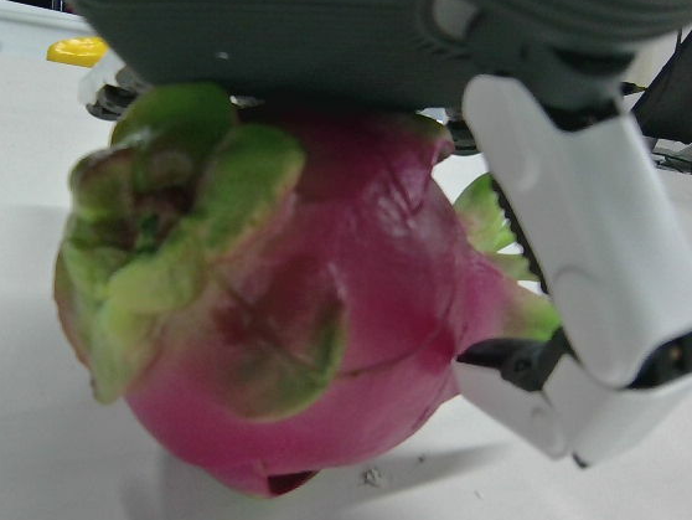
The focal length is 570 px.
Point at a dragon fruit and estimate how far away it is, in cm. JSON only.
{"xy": [274, 282], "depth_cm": 11.0}
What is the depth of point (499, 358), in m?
0.114
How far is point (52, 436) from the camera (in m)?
0.165
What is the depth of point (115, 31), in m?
0.089
